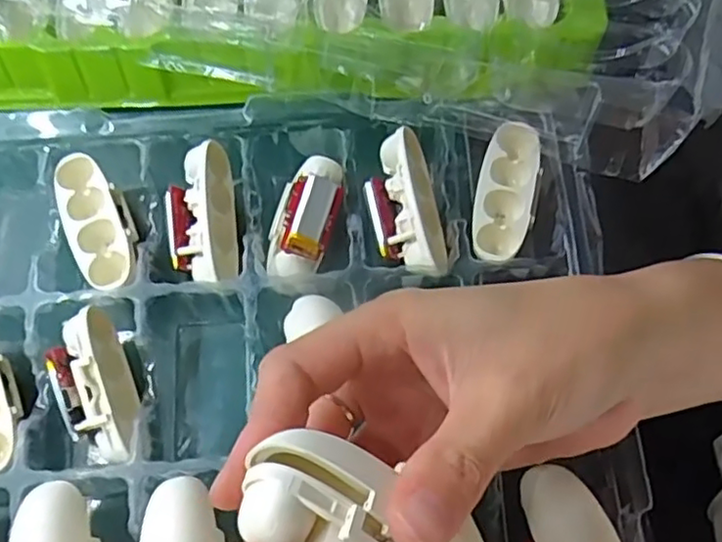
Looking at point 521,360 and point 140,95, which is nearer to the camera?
point 521,360

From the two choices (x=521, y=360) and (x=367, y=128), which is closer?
(x=521, y=360)

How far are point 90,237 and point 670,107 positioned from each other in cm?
24.0

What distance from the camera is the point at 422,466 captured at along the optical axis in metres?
0.14

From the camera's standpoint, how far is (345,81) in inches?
11.73

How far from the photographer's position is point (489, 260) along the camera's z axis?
26.6cm

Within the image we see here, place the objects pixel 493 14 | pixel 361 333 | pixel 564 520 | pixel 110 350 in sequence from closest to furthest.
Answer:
pixel 361 333
pixel 564 520
pixel 110 350
pixel 493 14

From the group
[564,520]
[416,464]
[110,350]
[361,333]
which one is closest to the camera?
[416,464]

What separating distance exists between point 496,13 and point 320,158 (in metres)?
0.10

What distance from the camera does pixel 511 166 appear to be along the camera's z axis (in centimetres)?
28.9

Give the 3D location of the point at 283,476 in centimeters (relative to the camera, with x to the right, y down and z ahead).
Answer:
(-1.6, 4.4, 13.6)

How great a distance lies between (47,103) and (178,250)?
11.8 centimetres

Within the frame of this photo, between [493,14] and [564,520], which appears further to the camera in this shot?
[493,14]

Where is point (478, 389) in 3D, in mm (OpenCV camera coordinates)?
(30, 30, 162)

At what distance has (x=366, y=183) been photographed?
290 mm

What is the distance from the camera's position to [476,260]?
26.6 cm

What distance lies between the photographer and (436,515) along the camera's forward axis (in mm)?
135

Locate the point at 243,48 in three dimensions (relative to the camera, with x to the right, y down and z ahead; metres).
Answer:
(-0.052, -0.097, 0.302)

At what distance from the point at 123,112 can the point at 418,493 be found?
0.26m

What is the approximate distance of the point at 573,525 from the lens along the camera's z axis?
0.22 metres

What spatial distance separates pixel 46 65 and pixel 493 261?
0.23m

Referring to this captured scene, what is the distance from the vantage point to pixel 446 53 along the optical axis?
295 millimetres

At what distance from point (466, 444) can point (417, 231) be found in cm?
13.7
